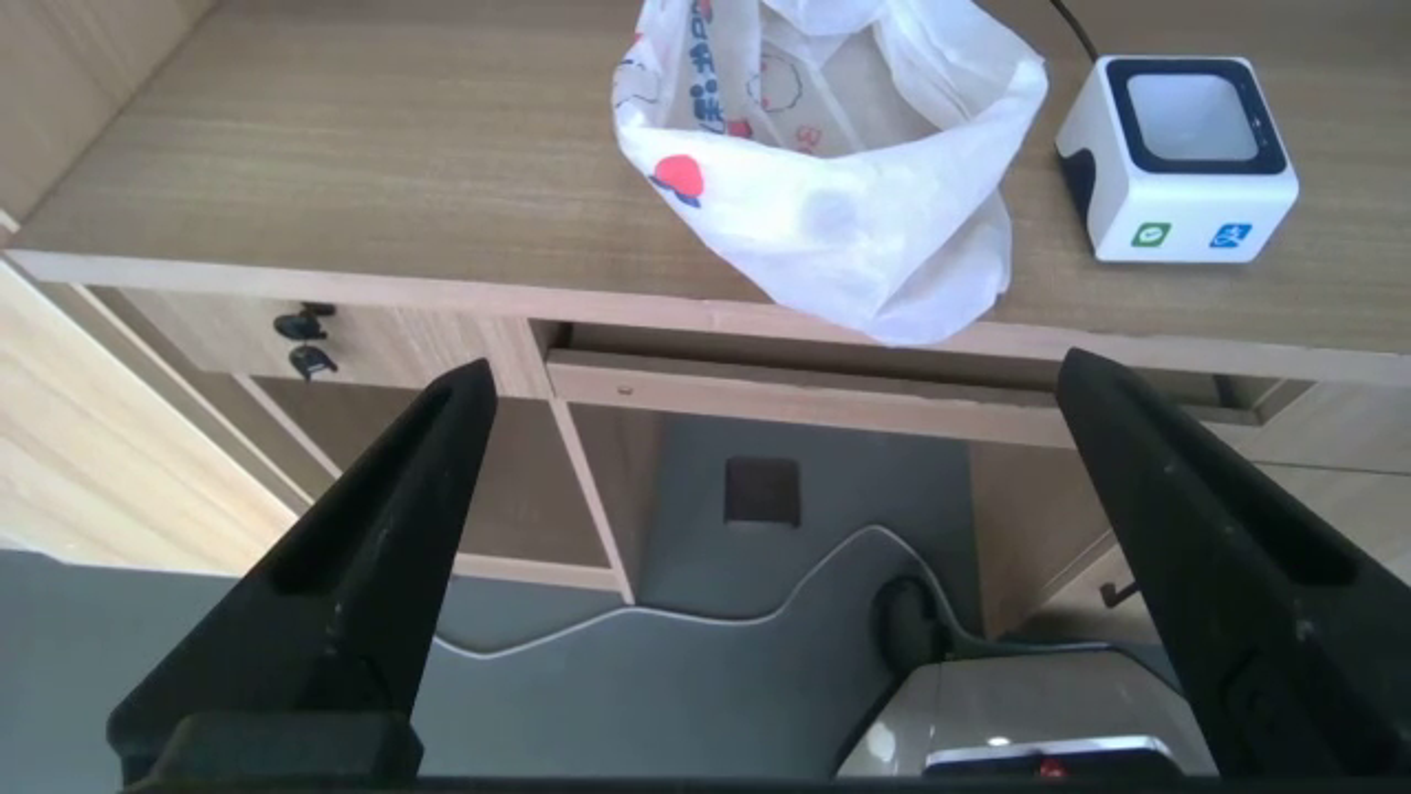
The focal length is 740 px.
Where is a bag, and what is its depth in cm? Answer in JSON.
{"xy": [836, 133], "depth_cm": 51.2}
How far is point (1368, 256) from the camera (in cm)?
45.4
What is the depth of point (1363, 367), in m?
0.422
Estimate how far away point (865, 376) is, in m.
0.534
